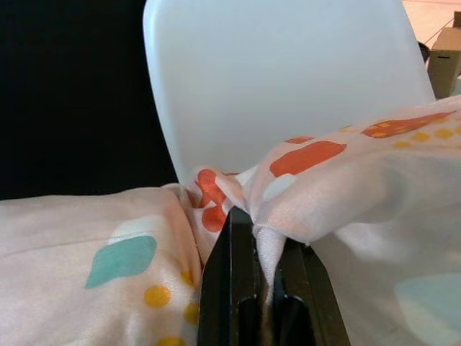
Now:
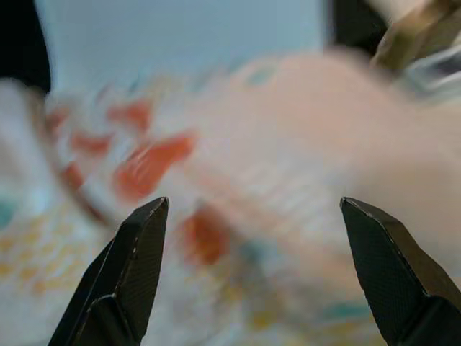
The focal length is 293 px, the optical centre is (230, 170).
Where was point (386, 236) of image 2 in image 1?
on the gripper
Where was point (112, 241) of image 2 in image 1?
on the gripper
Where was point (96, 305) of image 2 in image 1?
on the gripper
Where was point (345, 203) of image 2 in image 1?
on the gripper
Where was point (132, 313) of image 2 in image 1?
on the gripper
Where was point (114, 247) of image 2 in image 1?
on the gripper
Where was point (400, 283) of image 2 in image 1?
on the gripper
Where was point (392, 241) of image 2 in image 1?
on the gripper
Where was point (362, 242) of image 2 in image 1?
on the gripper
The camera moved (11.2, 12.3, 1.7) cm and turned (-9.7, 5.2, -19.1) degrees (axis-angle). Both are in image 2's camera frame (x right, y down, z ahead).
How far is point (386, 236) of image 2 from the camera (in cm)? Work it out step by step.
In image 1: it moves with the camera, so can't triangulate
Depth ≈ 8.2 cm
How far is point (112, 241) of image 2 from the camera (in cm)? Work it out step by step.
In image 1: it moves with the camera, so can't triangulate
Depth ≈ 8.2 cm
